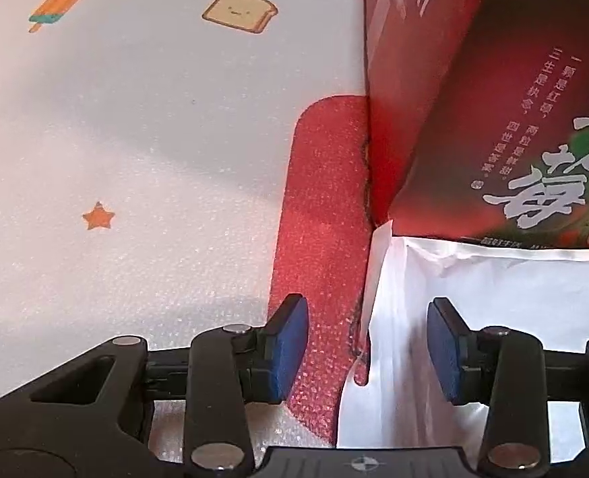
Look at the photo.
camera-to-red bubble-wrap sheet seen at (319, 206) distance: 8.1 in
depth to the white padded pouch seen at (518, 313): 6.5 in
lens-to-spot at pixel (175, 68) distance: 9.5 in
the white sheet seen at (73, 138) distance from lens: 8.0 in
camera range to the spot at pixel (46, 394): 3.1 in
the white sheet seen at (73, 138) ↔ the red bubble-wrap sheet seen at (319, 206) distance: 4.4 in
